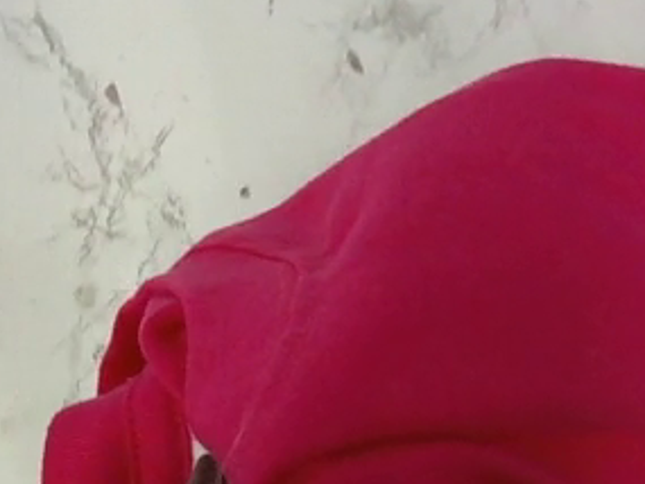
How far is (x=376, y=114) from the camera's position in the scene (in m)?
0.424

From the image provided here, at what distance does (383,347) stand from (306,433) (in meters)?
0.017

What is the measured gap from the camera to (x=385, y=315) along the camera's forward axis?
0.126 meters

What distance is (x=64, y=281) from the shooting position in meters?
0.447

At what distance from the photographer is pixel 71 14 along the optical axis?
486 mm

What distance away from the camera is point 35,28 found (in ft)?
1.609

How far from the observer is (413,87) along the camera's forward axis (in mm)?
422

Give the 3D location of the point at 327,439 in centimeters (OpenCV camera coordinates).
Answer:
(0.1, 2.6, 11.6)

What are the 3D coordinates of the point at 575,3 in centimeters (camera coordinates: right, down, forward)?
(11.1, -10.4, 41.1)

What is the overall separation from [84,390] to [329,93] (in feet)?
0.613

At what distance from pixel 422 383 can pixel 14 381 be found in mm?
365

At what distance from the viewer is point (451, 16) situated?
1.397ft

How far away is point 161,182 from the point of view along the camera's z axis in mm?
446

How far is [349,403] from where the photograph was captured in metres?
0.119

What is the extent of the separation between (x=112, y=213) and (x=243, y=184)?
71mm

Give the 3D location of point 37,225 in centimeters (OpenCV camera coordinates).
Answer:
(-15.0, -0.9, 46.0)
